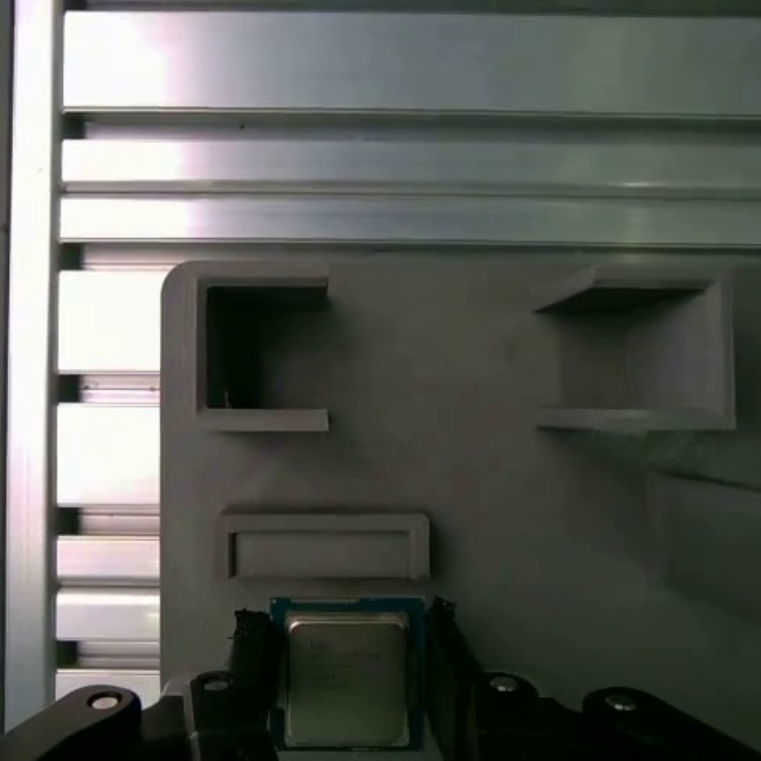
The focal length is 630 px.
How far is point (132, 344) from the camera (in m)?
0.190
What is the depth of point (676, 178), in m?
0.191
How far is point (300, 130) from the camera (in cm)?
19.2
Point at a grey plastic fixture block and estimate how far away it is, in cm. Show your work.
Pixel: (644, 332)
Endpoints: (557, 348), (733, 348)
Size in the image = 733 - 557 = 176 px
True size ≈ 4.7 cm
Depth = focal length * true size / size in the image = 630 * 4.7 / 176 = 16.8 cm
